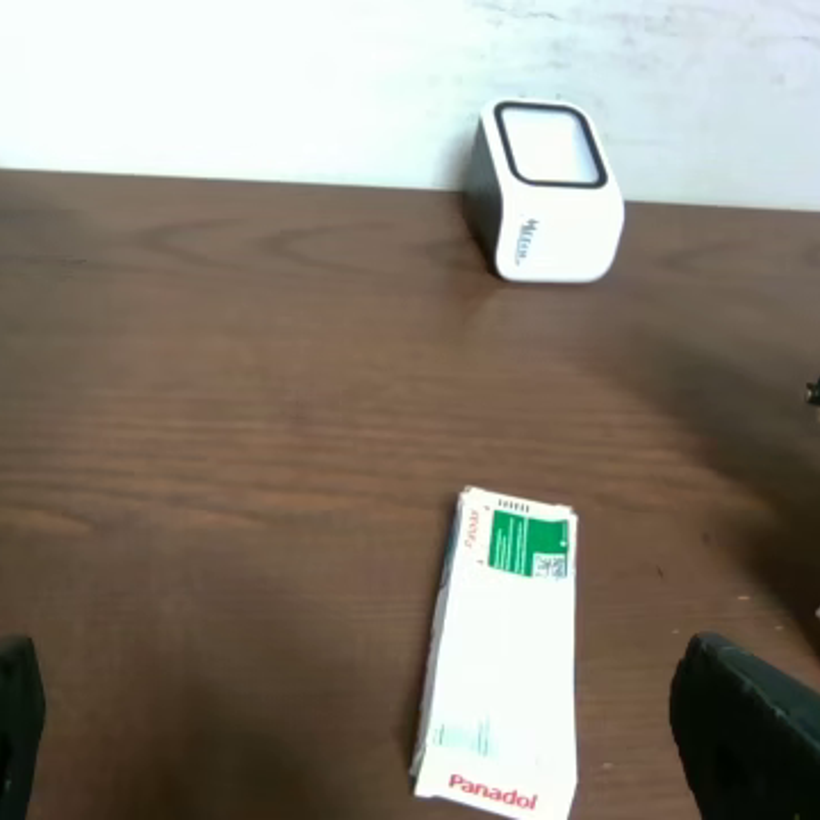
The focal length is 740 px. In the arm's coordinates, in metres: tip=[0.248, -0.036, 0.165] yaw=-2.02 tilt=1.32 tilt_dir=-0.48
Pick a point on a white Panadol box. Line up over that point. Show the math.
White Panadol box: at (497, 725)
Going straight down, the gripper lands: below the picture
Error right in the picture: about 0.069 m
Error up in the picture: about 0.073 m
Picture right, in the arm's axes = (cos(yaw), sin(yaw)) = (cos(-2.02), sin(-2.02)) = (-0.434, -0.901)
Picture up, in the arm's axes = (-sin(yaw), cos(yaw)) = (0.901, -0.434)
Move = error right * picture right + error up * picture up = 0.069 * (-0.434, -0.901) + 0.073 * (0.901, -0.434) = (0.036, -0.094) m
New position = tip + move = (0.248, -0.036) + (0.036, -0.094) = (0.284, -0.130) m
Distance to move = sqrt(0.036^2 + (-0.094)^2) = 0.101 m
Lined up to begin with (within 0.02 m)? 0.101 >= 0.02, so no
